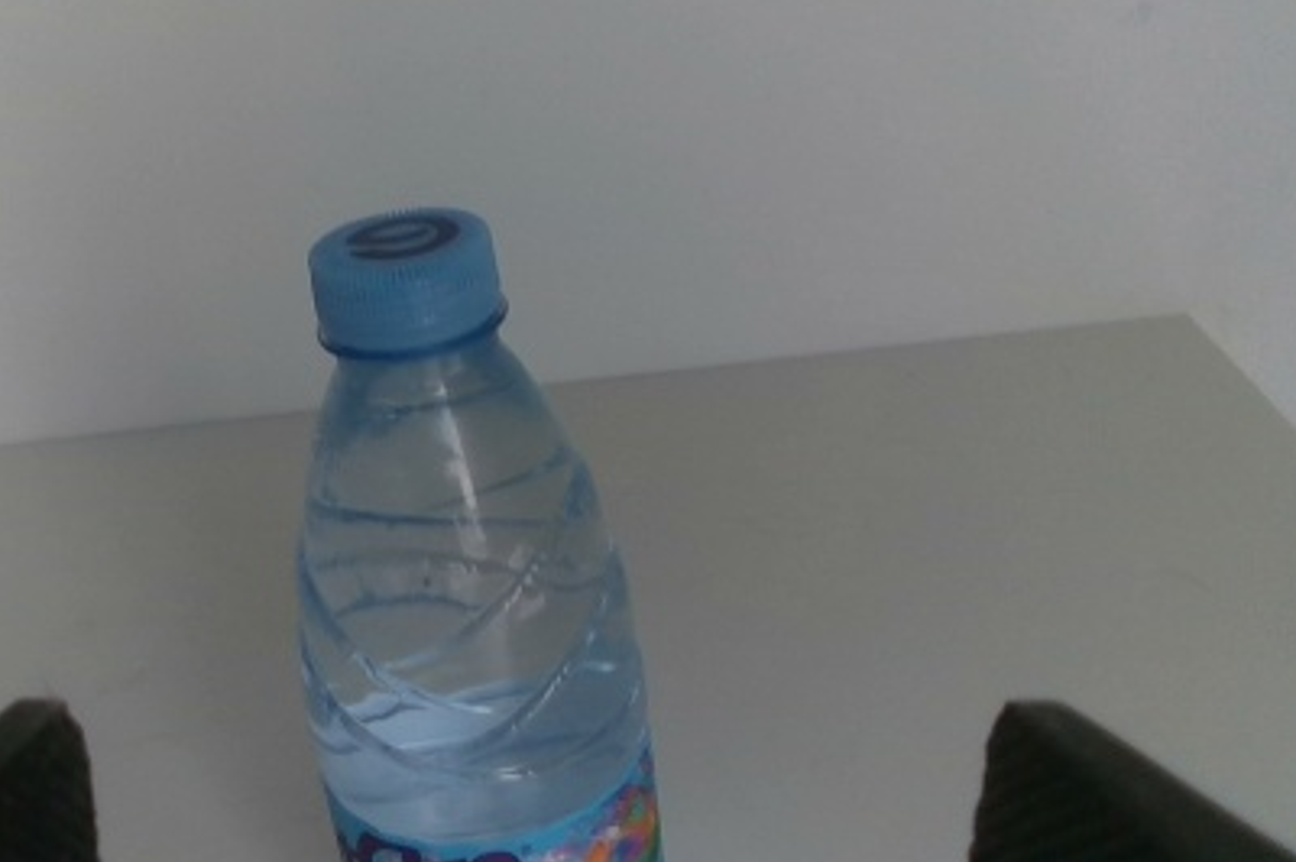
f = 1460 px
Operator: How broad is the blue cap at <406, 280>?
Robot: Maybe 30 mm.
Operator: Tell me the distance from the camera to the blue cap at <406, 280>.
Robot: 238 mm from the camera.
